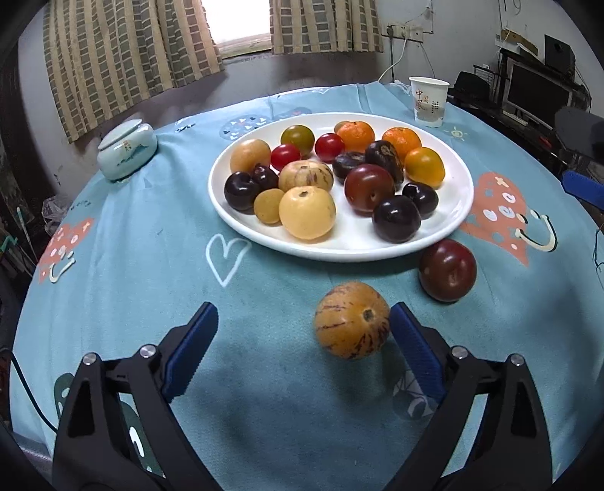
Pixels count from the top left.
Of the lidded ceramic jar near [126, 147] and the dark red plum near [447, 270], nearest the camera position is the dark red plum.
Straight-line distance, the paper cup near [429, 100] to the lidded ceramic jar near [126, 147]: 528 mm.
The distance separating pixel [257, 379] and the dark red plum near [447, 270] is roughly 126 mm.
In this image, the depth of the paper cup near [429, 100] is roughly 291 mm.
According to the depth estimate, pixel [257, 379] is 114 mm from the camera.
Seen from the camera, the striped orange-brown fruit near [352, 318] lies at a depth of 103 mm.
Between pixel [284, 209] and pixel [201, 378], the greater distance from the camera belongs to pixel [284, 209].
